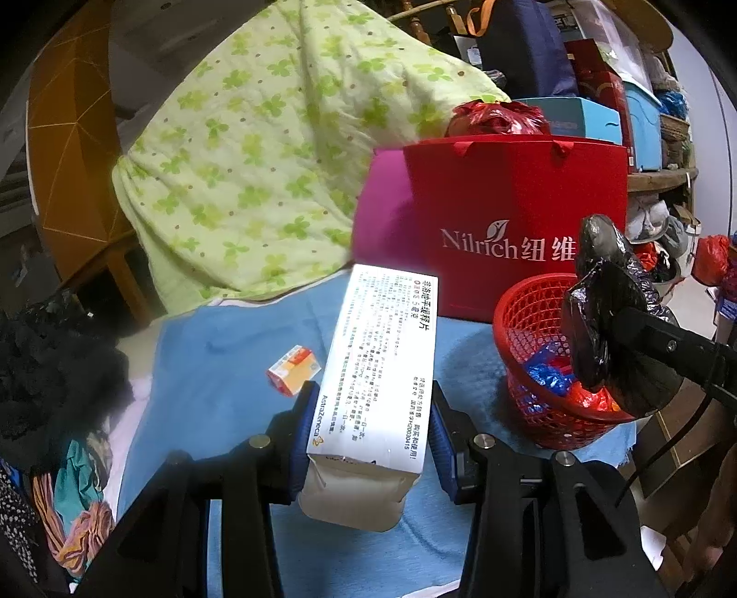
As seen in the photo, which lies farther from the camera: pixel (457, 508) or pixel (594, 308)? Answer in a sentence.
For pixel (457, 508) versus pixel (594, 308), the deeper object is pixel (457, 508).
For pixel (240, 291) and pixel (480, 338), which is farther from the camera? Answer in a sentence.
Comparing pixel (480, 338) and pixel (240, 291), the more distant object is pixel (240, 291).
I need to know which of pixel (260, 130) and pixel (356, 320) is farther from the camera. Answer in a sentence.
Comparing how far pixel (260, 130) and pixel (356, 320) are from the camera, the farther is pixel (260, 130).
How far from pixel (155, 276) is pixel (356, 320) (cm)? Answer in a sentence.
The estimated distance from pixel (155, 276) to pixel (356, 320) is 125.7 centimetres.
Camera-to-pixel (155, 276) range (cm)? Answer in a sentence.
The estimated depth of pixel (155, 276) from the camera is 96.8 centimetres.
How far apart are pixel (457, 508) and pixel (260, 130) in real space, point to point (cm)? Answer in a sentence.
Pixel (457, 508) and pixel (260, 130) are 123.7 centimetres apart.
What's the spatial distance between pixel (240, 291) and pixel (594, 308) (cm)? Answer in a sentence.
The distance separating pixel (240, 291) and pixel (594, 308) is roughly 100.6 centimetres.
